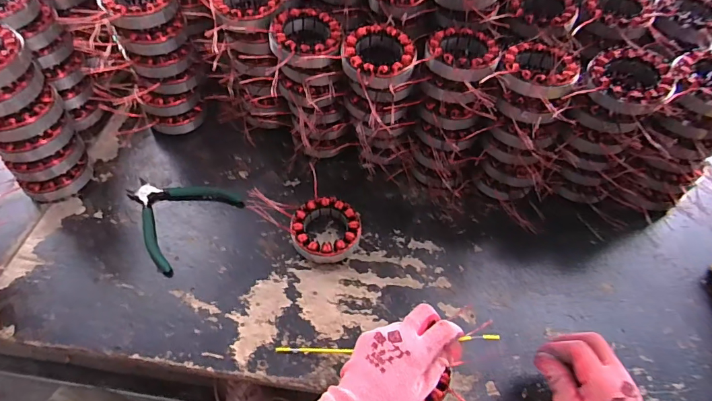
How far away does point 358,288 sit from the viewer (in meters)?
0.496

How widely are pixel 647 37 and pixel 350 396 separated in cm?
57.0

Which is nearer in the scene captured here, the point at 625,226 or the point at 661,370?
the point at 661,370

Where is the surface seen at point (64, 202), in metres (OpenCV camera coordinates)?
(-0.381, 0.002, 0.539)

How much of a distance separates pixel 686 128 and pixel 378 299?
402 mm

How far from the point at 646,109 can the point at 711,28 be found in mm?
207

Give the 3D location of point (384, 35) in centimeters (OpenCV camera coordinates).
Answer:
(3.5, -20.1, 50.0)

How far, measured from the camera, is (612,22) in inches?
20.73

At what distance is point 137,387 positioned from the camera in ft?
2.575

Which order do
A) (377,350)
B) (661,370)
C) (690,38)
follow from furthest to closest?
(690,38) > (661,370) > (377,350)

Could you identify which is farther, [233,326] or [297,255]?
[297,255]

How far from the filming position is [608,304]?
0.494 metres

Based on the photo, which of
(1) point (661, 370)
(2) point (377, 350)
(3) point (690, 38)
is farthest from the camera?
(3) point (690, 38)

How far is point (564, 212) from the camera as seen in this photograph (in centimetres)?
55.3

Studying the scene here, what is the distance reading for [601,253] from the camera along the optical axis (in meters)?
0.538

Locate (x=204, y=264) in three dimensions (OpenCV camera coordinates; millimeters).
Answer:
(-186, 79, 505)

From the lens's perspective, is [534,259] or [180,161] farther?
[180,161]

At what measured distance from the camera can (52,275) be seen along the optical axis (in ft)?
1.594

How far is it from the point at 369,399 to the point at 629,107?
1.321 feet

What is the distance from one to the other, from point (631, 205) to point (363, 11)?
1.459ft

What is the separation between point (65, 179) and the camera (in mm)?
531

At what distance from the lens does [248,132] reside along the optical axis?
0.623 meters

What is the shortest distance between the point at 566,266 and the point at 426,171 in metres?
0.217
